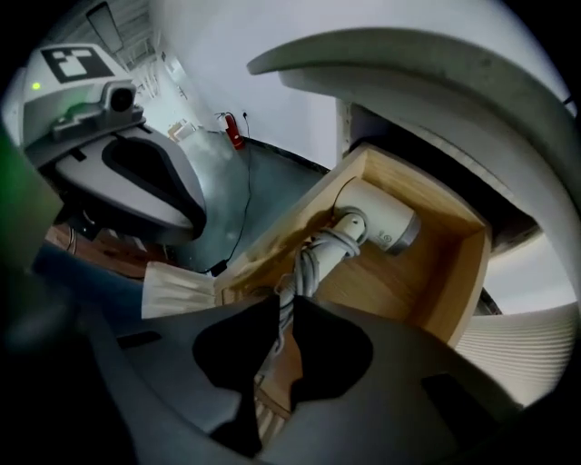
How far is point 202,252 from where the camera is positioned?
3.285 ft

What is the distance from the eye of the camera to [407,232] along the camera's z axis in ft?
0.460

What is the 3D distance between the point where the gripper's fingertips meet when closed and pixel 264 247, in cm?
5.1

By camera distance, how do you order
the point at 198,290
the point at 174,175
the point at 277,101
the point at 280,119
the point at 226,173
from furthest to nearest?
the point at 226,173
the point at 280,119
the point at 277,101
the point at 198,290
the point at 174,175

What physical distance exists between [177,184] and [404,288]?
0.976 feet

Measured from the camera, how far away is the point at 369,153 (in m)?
0.171

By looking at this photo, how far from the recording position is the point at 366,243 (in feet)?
0.664

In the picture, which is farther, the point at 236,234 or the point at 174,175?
the point at 236,234

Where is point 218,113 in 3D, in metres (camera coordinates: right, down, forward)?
(-0.965, -1.557, 1.405)

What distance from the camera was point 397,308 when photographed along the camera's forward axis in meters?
0.156

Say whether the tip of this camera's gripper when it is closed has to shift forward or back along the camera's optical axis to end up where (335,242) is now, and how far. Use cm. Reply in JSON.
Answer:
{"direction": "forward", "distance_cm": 3.5}

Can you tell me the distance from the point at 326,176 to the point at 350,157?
5.1 centimetres

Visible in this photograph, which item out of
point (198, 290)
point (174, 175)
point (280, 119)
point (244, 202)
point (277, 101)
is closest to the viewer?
point (174, 175)

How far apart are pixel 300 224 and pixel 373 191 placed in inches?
4.45

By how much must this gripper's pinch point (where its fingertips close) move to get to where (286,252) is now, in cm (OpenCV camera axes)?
(0.3, -2.0, 6.9)

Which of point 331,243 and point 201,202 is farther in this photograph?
point 331,243

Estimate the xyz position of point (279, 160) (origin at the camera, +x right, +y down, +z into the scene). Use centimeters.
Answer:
(-10.1, -67.3, 128.2)

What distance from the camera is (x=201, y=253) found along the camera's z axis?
3.282ft

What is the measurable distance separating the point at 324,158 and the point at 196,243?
4.047 ft

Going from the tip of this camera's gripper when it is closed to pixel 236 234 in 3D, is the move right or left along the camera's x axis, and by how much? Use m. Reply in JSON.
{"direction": "left", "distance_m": 0.403}

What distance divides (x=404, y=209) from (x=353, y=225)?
7.5 centimetres

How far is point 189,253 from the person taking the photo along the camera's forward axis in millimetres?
1017

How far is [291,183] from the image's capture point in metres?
1.119

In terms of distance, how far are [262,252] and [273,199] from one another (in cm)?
98.3

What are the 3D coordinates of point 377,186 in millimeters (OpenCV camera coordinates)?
(150, -70, 205)

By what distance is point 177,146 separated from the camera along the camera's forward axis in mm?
92

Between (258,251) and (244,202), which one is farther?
(244,202)
